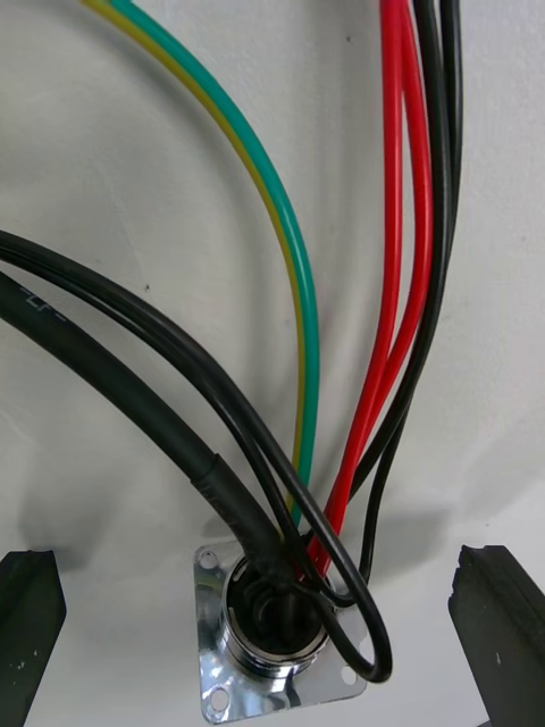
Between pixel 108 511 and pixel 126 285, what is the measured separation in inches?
2.12

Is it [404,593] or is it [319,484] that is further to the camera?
[404,593]

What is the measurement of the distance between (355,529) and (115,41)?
0.373 ft

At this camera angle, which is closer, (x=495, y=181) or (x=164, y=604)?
(x=495, y=181)

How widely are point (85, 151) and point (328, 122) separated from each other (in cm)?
3.9

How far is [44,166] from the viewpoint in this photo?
0.229ft

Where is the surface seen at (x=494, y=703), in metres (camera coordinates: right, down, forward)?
(0.045, 0.068, 0.087)

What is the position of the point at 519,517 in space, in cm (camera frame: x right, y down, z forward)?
(6.8, 4.2, 12.0)

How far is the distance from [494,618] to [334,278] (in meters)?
0.07

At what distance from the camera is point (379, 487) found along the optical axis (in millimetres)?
104

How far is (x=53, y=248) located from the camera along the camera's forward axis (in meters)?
0.08

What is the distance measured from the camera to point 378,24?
68 millimetres

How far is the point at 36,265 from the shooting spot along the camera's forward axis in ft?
0.22

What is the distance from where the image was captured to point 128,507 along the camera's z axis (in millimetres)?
102

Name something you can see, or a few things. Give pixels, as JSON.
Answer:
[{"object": "wires", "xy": [300, 285]}]

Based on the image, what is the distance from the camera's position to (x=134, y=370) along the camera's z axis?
88 mm

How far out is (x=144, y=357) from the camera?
0.09m

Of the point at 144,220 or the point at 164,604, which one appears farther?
the point at 164,604
